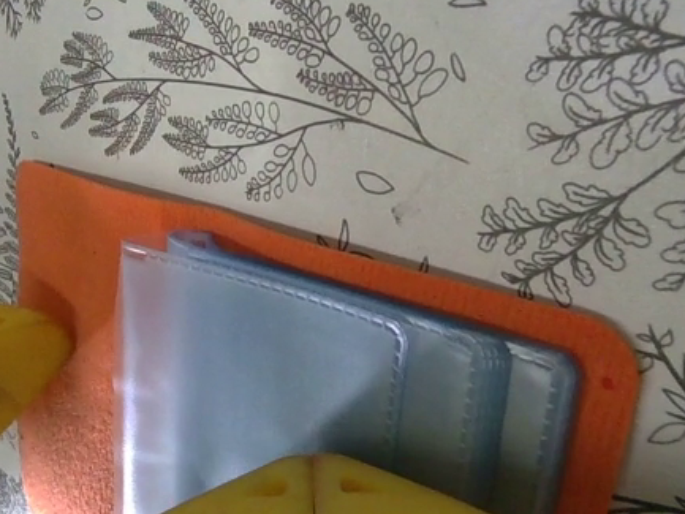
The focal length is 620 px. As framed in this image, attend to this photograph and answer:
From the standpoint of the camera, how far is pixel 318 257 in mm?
97

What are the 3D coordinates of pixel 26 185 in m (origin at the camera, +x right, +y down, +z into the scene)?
(-0.081, -0.018, 0.152)

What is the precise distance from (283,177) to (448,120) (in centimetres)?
3.1

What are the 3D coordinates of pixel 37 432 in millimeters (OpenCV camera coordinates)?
(-88, 50, 172)

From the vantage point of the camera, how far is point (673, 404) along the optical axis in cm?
7.2

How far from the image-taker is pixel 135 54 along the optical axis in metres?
0.120

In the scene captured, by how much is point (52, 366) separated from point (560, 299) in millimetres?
123

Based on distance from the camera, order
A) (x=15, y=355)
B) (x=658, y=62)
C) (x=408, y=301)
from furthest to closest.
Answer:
(x=15, y=355) → (x=408, y=301) → (x=658, y=62)

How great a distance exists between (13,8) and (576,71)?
13.7cm

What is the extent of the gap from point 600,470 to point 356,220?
0.152 ft

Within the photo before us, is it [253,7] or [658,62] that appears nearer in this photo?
[658,62]

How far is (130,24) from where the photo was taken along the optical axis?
0.120 m

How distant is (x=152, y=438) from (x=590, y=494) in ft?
0.283

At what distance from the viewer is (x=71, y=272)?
0.144 metres

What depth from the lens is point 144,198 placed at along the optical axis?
12.2 cm

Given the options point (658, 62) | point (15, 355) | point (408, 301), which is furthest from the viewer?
point (15, 355)

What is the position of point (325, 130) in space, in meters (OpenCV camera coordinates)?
(-0.003, -0.020, 0.095)

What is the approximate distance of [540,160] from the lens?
77mm

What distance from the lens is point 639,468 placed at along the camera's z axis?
76 millimetres

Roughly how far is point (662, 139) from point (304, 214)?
0.171 feet

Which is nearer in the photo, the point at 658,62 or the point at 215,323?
the point at 658,62

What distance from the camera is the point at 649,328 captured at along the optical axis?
7.2cm

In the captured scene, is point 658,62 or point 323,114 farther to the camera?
point 323,114
